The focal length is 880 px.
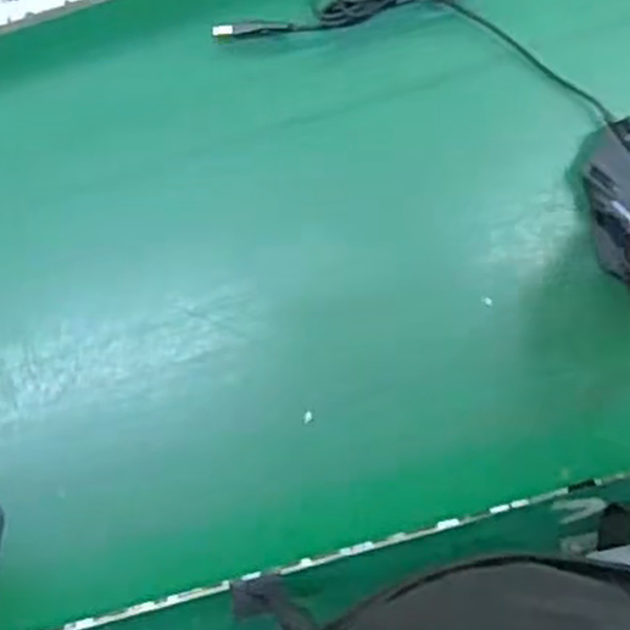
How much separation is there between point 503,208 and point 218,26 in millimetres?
219

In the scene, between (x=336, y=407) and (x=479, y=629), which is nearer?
(x=479, y=629)

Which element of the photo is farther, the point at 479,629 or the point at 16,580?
the point at 16,580

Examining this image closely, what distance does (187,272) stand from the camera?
575mm

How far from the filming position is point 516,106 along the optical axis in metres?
0.574

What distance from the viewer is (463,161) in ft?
1.890

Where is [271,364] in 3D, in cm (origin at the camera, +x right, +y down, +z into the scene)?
(-3.0, 3.2, 58.3)

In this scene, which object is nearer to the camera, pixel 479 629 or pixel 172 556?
pixel 479 629

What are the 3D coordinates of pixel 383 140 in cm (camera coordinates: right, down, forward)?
(4.3, -11.4, 57.7)

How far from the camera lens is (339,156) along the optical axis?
1.896 feet

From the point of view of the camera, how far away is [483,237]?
0.580 meters

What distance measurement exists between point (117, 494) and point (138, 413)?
55mm

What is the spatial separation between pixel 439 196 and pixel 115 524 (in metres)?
0.303

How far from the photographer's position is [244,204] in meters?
0.577

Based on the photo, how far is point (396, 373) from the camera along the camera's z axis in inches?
23.10

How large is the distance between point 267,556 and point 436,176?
0.887 feet

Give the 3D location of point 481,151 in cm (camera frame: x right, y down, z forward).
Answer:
(10.5, -10.5, 57.6)

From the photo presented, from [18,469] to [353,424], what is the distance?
225mm

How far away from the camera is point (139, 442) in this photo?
578 mm

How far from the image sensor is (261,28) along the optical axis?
57.2cm

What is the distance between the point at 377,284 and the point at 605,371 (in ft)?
0.490
